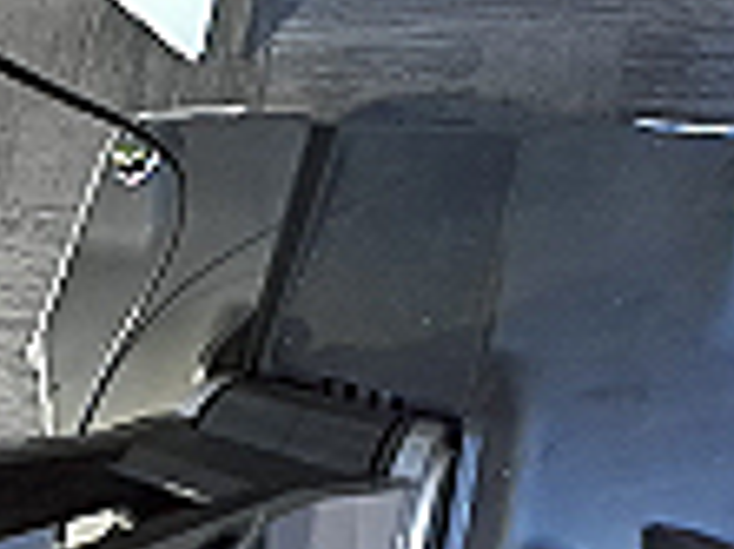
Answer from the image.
Estimate the camera's range to point (691,420). Use millimetres. 357 mm
Using depth, how far is point (691,420) from point (472,367) (millimetres)? 138 mm
Okay, point (730,439) versus point (472,367): which one's closer to the camera? Point (730,439)
Does point (631,168) appear closer to the camera than point (360,214) in this picture? Yes
What's the depth to point (525,400) (millimetres)? 394 mm
What's the depth of point (684,261) in this frame (millimetres)? 382 mm
